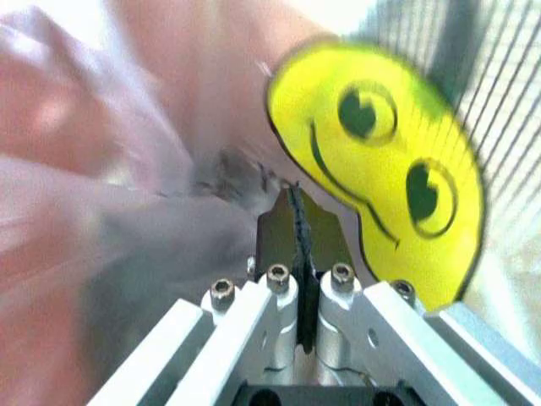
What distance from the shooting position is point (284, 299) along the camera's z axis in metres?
0.087

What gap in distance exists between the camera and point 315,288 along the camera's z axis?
0.316ft

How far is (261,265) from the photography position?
10.0 cm

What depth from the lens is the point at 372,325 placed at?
72mm

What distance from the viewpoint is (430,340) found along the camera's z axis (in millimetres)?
61

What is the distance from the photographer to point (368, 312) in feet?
0.242

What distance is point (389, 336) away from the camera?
0.066m

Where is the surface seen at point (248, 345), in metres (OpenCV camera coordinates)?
(-0.005, 0.025, 0.065)

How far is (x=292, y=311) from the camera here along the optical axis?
0.089 metres

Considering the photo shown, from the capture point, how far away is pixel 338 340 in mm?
91
